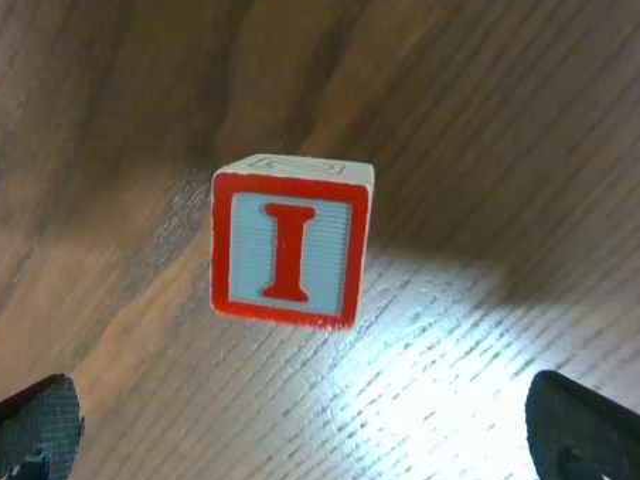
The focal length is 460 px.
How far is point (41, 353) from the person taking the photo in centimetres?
13.8

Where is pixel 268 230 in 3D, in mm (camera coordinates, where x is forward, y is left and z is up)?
(86, 10, 2)

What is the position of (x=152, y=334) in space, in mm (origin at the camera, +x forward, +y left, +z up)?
(131, 49, -28)

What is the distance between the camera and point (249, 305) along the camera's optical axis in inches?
3.58

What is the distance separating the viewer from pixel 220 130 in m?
0.11

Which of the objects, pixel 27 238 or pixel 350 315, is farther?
pixel 27 238

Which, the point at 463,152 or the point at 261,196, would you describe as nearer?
the point at 261,196

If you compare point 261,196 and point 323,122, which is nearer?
point 261,196

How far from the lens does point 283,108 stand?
4.30 inches

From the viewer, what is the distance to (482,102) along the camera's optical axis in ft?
0.34

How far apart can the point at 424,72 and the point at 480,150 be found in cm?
2.2

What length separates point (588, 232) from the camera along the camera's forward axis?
4.26 inches

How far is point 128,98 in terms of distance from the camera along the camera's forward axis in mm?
113

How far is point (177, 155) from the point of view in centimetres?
11.6

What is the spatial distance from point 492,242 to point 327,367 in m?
0.05

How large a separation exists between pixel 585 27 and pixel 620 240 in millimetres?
47

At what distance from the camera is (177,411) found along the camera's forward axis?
0.451 feet

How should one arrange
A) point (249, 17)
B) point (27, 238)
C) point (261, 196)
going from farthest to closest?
point (27, 238)
point (249, 17)
point (261, 196)

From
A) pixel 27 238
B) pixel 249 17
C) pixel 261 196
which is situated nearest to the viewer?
pixel 261 196

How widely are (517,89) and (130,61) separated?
0.09 m

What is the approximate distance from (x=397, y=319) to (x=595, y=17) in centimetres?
7.9

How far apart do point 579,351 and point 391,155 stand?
0.222 feet

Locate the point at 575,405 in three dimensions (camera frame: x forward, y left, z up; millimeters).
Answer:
(80, -44, -28)
